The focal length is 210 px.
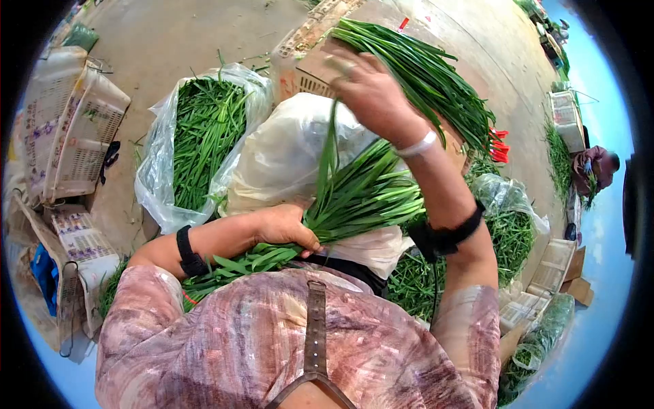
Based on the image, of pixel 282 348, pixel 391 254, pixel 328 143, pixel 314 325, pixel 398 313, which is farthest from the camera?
pixel 391 254

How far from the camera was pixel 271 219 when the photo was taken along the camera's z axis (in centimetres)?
27.2

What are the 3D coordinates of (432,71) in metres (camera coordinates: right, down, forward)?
(0.259, -0.314, 0.358)

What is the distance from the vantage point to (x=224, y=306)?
17.5cm

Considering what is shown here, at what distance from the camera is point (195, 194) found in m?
0.563

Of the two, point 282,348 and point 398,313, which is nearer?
point 282,348

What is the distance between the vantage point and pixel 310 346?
0.521 ft

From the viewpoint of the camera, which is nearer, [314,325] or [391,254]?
[314,325]

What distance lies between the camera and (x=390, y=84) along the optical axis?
0.215m

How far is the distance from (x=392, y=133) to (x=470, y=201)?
0.128 meters

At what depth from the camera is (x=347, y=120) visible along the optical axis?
1.044 feet

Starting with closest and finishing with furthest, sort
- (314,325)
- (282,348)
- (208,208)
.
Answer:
(282,348), (314,325), (208,208)

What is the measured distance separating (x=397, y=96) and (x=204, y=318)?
0.319 metres

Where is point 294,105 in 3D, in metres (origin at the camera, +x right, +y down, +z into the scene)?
(-0.045, -0.174, 0.327)

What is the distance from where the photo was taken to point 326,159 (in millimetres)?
279

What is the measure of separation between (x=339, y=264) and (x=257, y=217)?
0.181 m

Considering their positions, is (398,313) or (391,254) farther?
(391,254)

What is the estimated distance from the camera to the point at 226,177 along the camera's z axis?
0.494 meters

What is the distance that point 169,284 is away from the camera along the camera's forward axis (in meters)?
0.191

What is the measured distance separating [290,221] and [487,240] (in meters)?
0.262

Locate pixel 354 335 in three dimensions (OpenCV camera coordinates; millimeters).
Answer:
(33, 131, 181)

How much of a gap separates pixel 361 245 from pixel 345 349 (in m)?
0.202

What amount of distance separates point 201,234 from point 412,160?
0.955 feet
